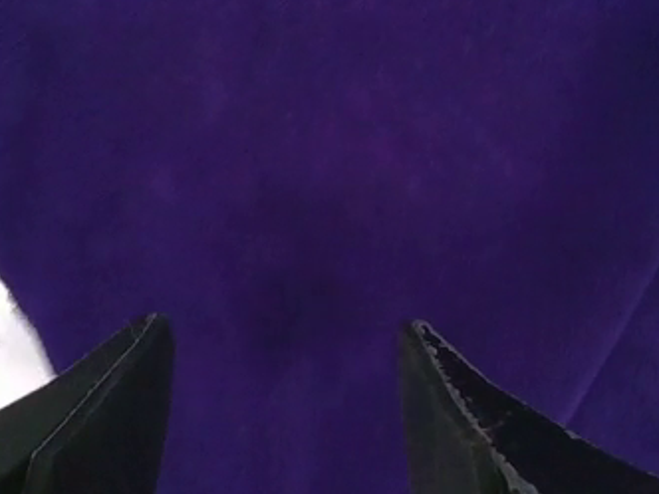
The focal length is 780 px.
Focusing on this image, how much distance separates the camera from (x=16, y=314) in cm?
19.4

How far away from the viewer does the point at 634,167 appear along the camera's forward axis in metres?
0.18

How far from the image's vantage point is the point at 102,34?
17.5 centimetres

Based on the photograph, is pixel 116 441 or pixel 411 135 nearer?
pixel 116 441

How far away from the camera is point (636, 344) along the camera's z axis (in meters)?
0.20

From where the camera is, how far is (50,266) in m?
0.19

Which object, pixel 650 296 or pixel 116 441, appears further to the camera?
pixel 650 296

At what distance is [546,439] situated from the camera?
0.292 feet

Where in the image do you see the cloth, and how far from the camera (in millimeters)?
[370,22], 176 millimeters

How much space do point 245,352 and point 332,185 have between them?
48mm

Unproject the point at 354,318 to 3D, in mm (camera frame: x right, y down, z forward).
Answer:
(6, 18, 194)

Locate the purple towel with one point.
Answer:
(133, 122)

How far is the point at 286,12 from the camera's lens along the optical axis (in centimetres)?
17.5

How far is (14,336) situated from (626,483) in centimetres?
16.2

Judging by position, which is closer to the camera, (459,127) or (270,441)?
(459,127)

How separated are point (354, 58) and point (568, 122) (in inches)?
2.08

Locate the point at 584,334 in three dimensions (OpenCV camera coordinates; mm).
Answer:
(63, 22, 194)

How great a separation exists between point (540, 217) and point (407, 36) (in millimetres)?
54

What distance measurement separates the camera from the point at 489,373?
7.70 inches
